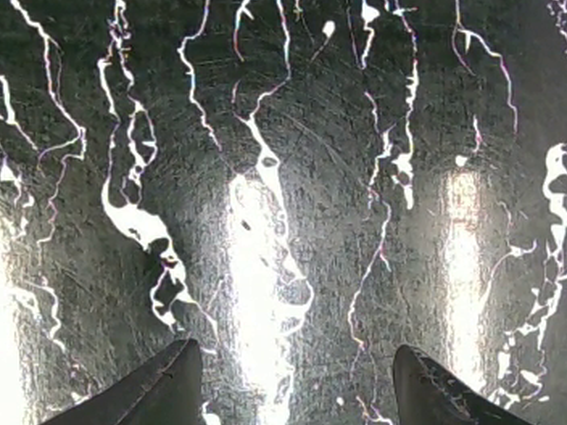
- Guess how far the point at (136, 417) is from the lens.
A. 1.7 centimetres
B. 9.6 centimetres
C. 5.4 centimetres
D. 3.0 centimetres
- B
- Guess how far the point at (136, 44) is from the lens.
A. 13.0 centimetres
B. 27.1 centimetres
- B
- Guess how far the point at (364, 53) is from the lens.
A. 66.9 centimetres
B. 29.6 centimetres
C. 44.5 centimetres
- B
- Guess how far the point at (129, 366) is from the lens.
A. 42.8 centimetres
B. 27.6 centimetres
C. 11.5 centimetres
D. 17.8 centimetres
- B
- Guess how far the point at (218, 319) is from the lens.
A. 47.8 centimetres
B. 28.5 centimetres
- B
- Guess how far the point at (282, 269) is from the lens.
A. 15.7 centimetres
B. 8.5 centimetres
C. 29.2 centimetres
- C
